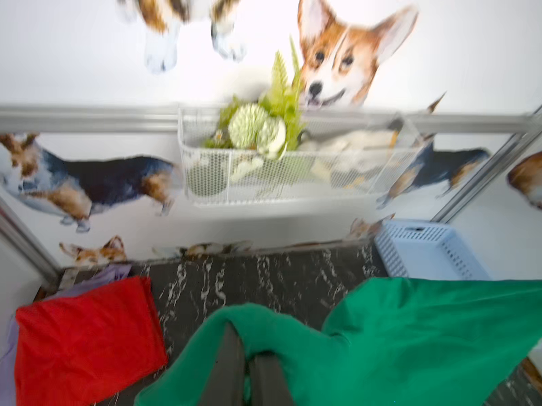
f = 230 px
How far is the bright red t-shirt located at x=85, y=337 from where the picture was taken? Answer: approx. 42.2 centimetres
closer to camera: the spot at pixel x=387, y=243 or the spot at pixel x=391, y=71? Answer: the spot at pixel x=391, y=71
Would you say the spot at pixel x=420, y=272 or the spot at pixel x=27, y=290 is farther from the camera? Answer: the spot at pixel x=420, y=272
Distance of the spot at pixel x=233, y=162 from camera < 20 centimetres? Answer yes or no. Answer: no
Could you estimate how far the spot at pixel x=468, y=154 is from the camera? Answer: approx. 65.2 centimetres
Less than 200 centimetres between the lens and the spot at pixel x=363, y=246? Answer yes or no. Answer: yes
